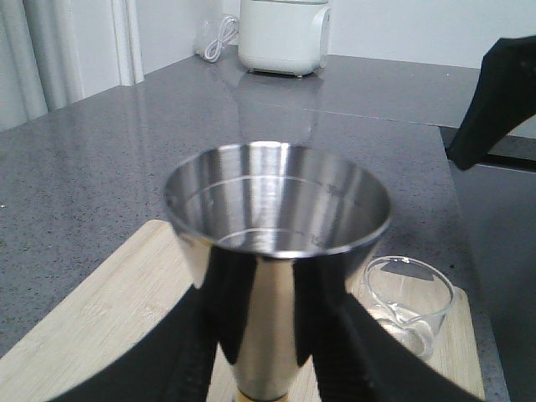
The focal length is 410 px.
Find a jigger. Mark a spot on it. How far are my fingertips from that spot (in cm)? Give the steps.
Where the fingertips would meet: at (267, 301), depth ≈ 11.6 cm
Jigger: at (278, 222), depth ≈ 10.7 cm
Ahead = object depth - fingertip depth = 10.7 - 11.6 = -0.9 cm
Right of the fingertips ≈ 0.3 cm
Down from the fingertips ≈ -2.3 cm
Straight-line distance = √(ahead² + right² + down²) = √((-0.9)² + 0.3² + (-2.3)²) = 2.5 cm
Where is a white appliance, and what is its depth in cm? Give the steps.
Position in the image: (283, 33)
Opposite edges: (239, 38), (327, 38)
Size in the image = 327 - 239 = 88 px
True size ≈ 20.9 cm
Distance from the camera = focal length × true size / size in the image = 410 × 20.9 / 88 = 97.4 cm
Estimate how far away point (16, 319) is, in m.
0.29
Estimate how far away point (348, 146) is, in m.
0.62
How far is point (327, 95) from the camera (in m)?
0.86
